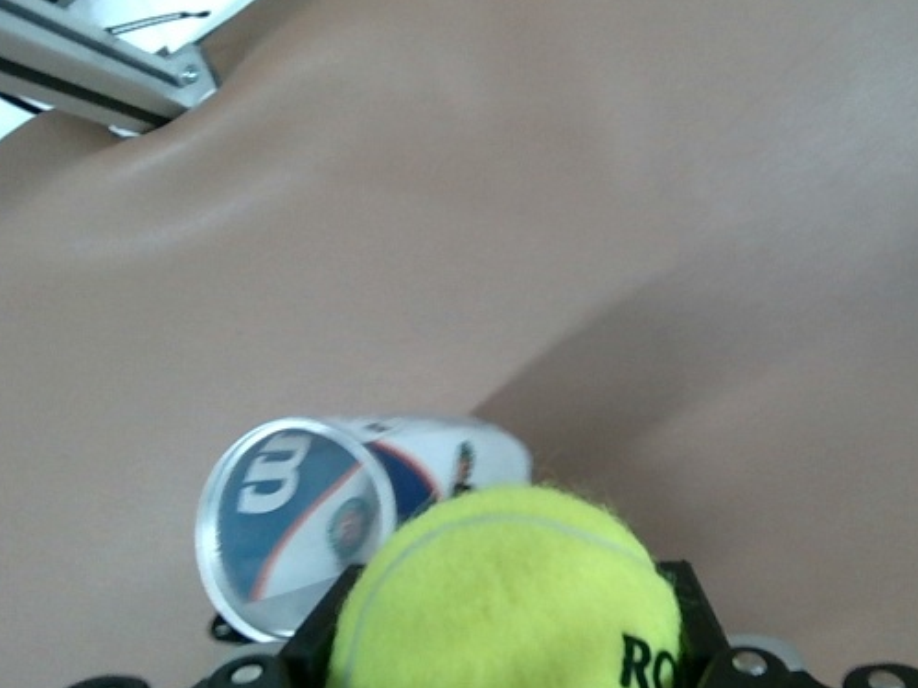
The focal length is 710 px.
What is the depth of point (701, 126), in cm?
42.4
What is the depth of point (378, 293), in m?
0.46
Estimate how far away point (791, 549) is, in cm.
42.7
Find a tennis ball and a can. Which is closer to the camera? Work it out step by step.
Tennis ball: at (510, 630), depth: about 10.9 cm
Can: at (309, 493), depth: about 25.4 cm
Depths: 10.9 < 25.4
Closer to the camera: tennis ball
